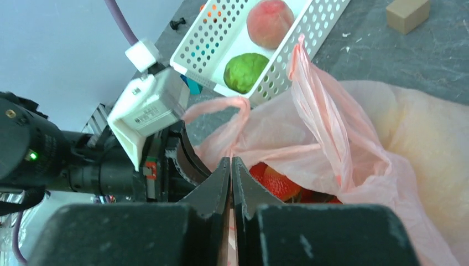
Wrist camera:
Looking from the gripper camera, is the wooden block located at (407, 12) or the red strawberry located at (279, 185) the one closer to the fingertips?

The red strawberry

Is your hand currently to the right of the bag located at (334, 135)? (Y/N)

N

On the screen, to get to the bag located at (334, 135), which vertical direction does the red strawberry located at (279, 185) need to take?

Up

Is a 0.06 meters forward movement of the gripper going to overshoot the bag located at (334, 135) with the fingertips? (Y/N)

Y

